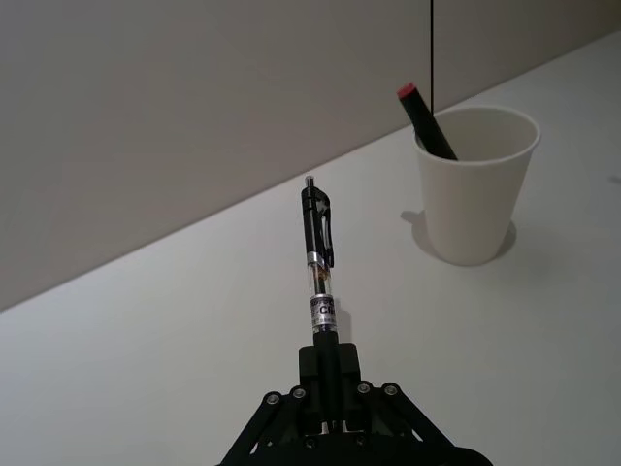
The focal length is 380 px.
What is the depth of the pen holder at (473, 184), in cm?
29.7
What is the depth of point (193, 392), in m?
0.26
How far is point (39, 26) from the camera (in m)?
0.30
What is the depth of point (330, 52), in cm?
42.9
